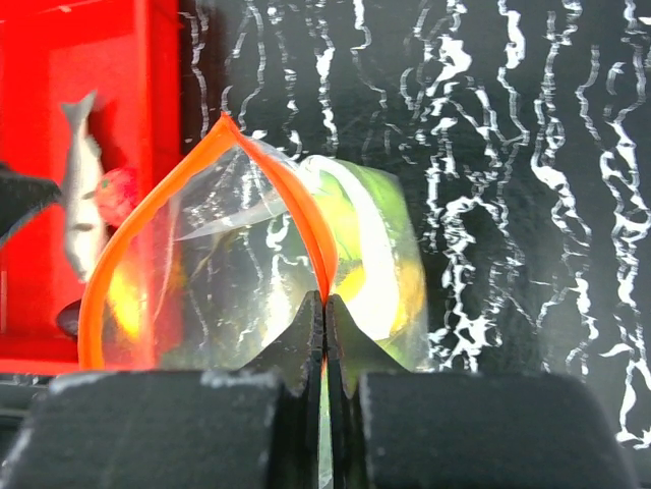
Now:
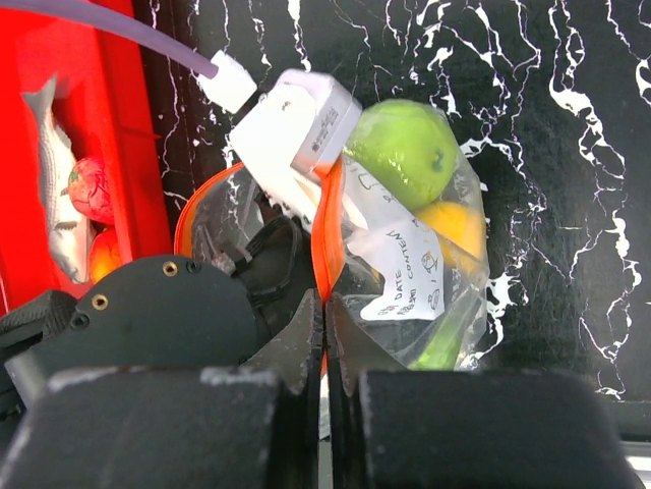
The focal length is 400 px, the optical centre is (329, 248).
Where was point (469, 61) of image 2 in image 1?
[467, 132]
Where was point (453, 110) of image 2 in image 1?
[450, 170]
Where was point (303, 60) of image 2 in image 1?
[325, 110]
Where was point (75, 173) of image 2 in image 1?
[107, 181]
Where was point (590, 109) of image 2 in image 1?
[563, 185]
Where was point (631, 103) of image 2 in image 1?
[597, 185]
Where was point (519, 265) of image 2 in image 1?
[495, 310]
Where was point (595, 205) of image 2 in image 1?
[562, 265]
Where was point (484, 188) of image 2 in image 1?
[471, 240]
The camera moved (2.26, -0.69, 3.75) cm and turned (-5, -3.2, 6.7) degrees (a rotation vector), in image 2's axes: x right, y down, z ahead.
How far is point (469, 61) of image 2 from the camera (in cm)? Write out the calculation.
Same point in image 1: (467, 132)
Lens distortion: small
Corrected for the turn = (467, 132) rotated by (5, 3.2, -6.7) degrees = (480, 73)
Shift in y = 73 - 61 = 12 px
Pixels from centre = 73 - 248 = -175 px
Depth = (focal length * move down - pixels from centre * move ahead) / shift = (400 * (-0.69) - (-175) * 3.75) / 12 = (-276 - (-656.25)) / 12 = 380.25 / 12 = 31.7 cm
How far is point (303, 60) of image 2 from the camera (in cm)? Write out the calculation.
Same point in image 1: (325, 110)
Lens distortion: small
Corrected for the turn = (325, 110) rotated by (5, 3.2, -6.7) degrees = (329, 70)
Shift in x = 329 - 303 = 26 px
Pixels from centre = 329 - 329 = 0 px
Depth = (focal length * move right - pixels from centre * move ahead) / shift = (400 * 2.26 - 0 * 3.75) / 26 = (904 - 0) / 26 = 904 / 26 = 34.8 cm
